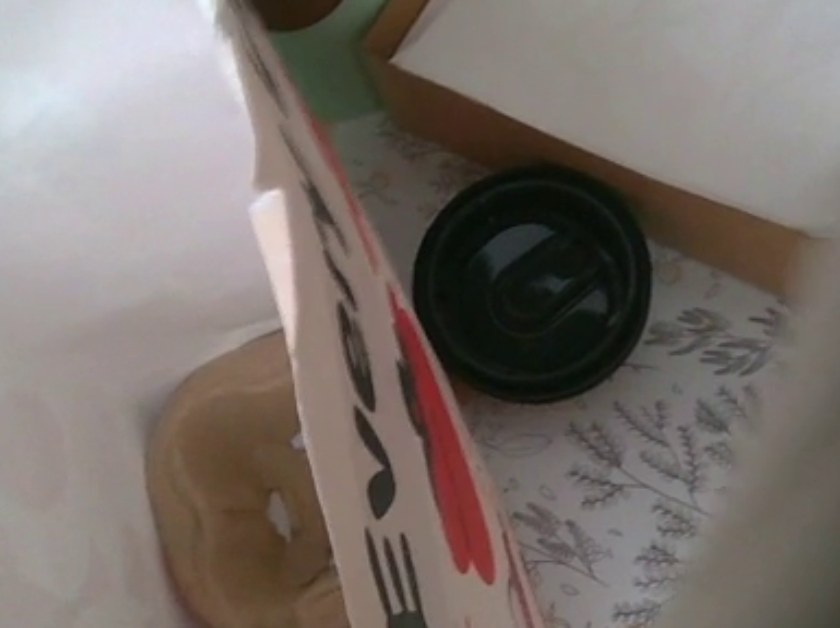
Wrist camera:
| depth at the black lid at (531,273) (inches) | 13 |
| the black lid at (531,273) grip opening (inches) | 3 |
